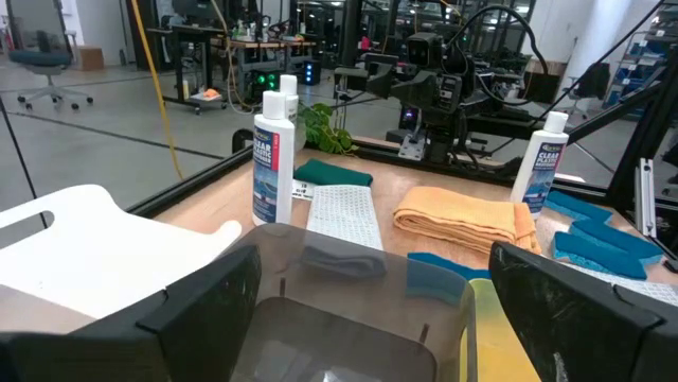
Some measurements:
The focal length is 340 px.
the cloth @ (441, 213) lateral offset from jaws - 13.3 centimetres right
approach-axis distance from fingertips to the cloth @ (441, 213) - 36.4 centimetres
